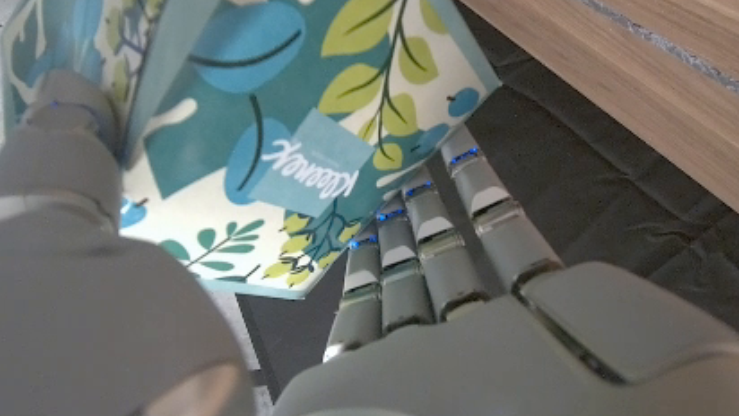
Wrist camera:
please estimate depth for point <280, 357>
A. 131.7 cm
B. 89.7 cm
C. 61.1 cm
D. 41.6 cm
B. 89.7 cm
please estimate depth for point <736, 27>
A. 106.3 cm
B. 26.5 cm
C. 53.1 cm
B. 26.5 cm
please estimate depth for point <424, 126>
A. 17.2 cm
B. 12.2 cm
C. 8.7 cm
B. 12.2 cm
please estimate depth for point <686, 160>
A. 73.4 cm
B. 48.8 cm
B. 48.8 cm
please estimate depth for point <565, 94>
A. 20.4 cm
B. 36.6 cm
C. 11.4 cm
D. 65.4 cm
D. 65.4 cm
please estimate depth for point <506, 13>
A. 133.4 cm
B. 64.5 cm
B. 64.5 cm
